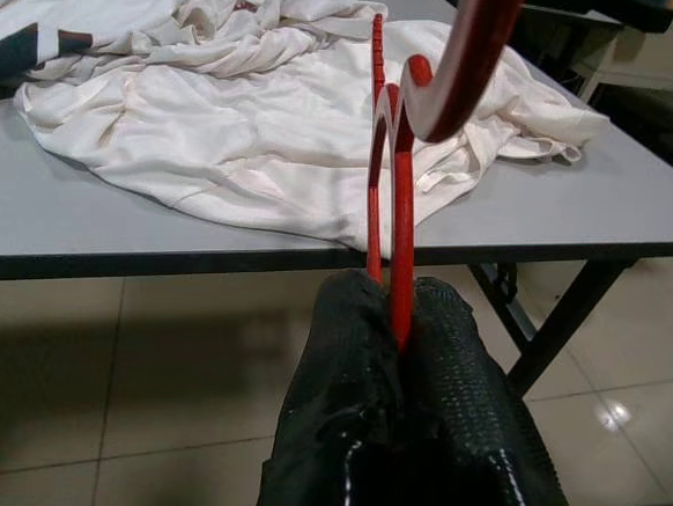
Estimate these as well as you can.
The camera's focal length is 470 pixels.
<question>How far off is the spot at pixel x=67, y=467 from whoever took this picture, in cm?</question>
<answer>about 82.2 centimeters</answer>
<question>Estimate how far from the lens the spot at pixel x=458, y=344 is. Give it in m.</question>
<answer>about 0.067 meters</answer>
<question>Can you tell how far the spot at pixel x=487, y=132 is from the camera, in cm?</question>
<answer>about 40.1 centimeters</answer>
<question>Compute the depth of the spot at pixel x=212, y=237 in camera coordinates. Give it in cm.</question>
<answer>about 26.5 centimeters</answer>
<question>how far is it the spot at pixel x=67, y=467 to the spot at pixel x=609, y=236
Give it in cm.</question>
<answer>about 91.0 centimeters</answer>
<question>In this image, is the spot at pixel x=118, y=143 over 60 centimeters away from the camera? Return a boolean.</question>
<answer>false</answer>
